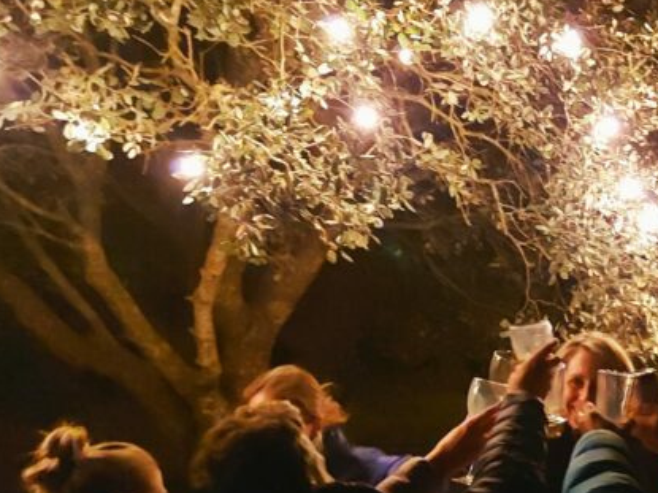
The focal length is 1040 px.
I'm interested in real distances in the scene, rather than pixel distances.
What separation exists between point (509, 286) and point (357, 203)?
4.31 metres

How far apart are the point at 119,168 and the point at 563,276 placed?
18.5 feet

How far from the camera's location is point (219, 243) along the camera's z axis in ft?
21.3

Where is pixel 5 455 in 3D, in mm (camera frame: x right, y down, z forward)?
(-4062, 2671, 14355)

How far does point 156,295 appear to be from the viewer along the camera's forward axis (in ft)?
45.3

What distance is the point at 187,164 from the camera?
5.56m

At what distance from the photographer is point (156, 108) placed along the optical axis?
5.61 meters

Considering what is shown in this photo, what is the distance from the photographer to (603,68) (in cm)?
545

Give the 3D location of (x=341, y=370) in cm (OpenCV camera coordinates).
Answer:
(21, 171, 1471)

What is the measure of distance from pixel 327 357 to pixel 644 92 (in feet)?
31.4

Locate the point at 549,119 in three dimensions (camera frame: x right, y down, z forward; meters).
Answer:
(1.20, -0.69, 5.55)

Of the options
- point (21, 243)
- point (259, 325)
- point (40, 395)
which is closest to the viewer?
point (259, 325)

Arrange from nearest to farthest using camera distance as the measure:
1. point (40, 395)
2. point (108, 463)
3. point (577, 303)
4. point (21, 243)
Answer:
point (108, 463), point (577, 303), point (21, 243), point (40, 395)

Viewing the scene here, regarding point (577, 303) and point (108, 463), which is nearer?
point (108, 463)

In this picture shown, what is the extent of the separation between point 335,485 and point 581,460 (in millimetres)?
571

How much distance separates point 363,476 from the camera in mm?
4397

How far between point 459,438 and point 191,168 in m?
2.97

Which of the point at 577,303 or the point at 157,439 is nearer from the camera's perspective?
the point at 577,303

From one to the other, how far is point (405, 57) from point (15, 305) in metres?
4.31

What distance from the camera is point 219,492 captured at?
2346 mm

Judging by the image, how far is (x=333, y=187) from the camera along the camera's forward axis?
210 inches

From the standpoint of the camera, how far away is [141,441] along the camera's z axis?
1315 cm
